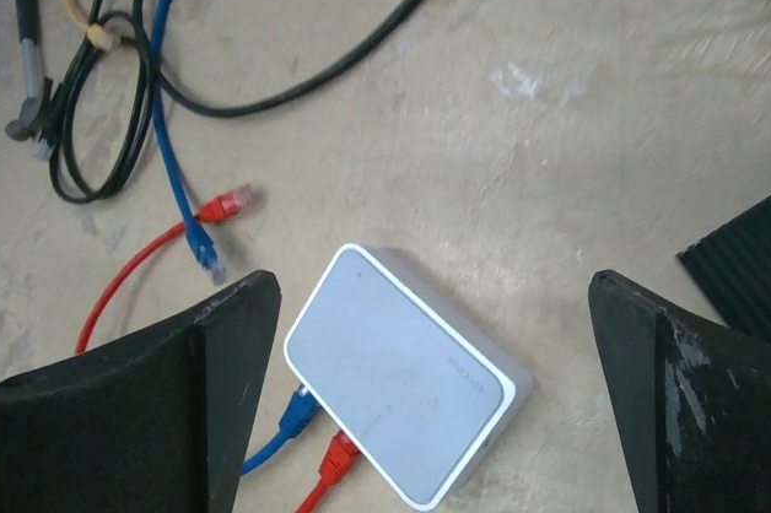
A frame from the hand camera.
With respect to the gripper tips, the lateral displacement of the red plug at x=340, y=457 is 4 cm to the left.
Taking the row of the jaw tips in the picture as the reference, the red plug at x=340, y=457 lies below it.
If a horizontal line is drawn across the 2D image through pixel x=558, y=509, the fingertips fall above it.
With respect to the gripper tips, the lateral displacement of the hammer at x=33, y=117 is 32 cm to the left.
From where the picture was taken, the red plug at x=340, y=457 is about 24 cm away.
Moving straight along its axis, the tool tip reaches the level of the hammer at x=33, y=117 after 27 cm.
